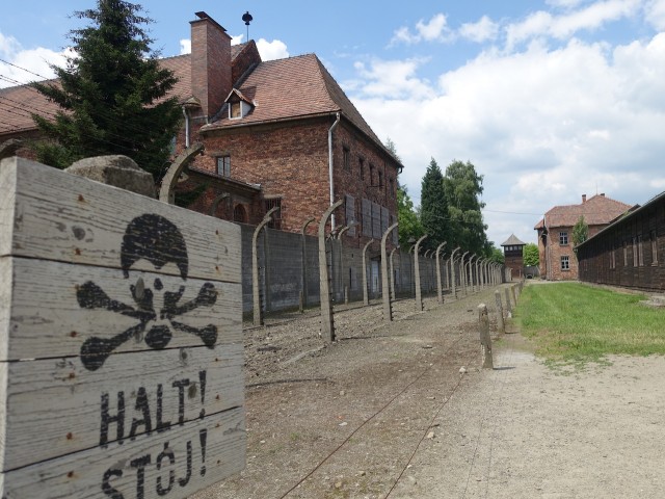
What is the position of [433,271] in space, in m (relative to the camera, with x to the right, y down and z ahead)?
(8.11, 1.79, 43.50)

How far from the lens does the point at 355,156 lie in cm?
3114

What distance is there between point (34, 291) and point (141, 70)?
17.7 meters

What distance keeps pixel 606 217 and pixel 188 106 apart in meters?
57.4

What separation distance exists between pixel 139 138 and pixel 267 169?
11529 mm

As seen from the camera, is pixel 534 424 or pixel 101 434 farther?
pixel 534 424

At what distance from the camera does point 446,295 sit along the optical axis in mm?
34188

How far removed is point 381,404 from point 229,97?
25.0m

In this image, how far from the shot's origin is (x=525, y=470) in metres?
4.00

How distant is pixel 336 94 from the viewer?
32.4 m

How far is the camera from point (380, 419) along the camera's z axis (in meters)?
5.51

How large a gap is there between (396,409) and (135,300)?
192 inches

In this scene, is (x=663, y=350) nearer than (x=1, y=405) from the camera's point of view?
No

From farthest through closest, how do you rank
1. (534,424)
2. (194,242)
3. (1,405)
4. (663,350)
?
(663,350)
(534,424)
(194,242)
(1,405)

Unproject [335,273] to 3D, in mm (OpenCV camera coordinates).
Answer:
(123, 1159, 25797)

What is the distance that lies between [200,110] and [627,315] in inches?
889

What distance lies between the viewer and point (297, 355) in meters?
9.99

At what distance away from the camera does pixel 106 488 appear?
52.4 inches

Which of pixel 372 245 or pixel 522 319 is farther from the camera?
pixel 372 245

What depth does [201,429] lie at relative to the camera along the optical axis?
5.51ft

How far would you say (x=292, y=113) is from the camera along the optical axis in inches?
1101

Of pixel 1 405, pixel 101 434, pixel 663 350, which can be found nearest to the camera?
pixel 1 405

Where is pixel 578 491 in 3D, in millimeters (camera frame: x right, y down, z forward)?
(1620, 1593, 3582)
